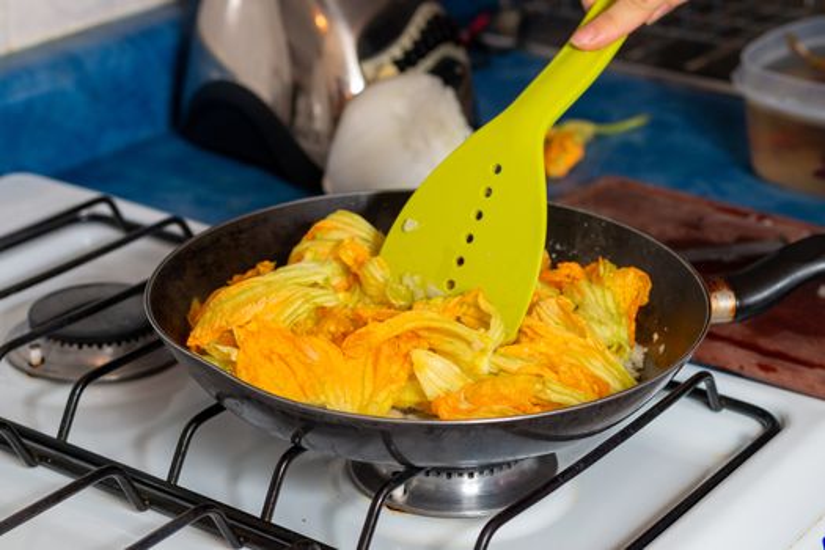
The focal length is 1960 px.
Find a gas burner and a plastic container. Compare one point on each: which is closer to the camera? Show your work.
Gas burner: pixel (458, 486), depth ≈ 89.1 cm
Plastic container: pixel (786, 106), depth ≈ 125.4 cm
Depths: 89.1 < 125.4
Closer to the camera: gas burner
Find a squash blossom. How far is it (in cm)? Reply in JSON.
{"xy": [577, 140], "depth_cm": 132.5}
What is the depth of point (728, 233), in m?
1.165
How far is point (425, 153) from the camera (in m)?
1.196
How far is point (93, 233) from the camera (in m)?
1.116
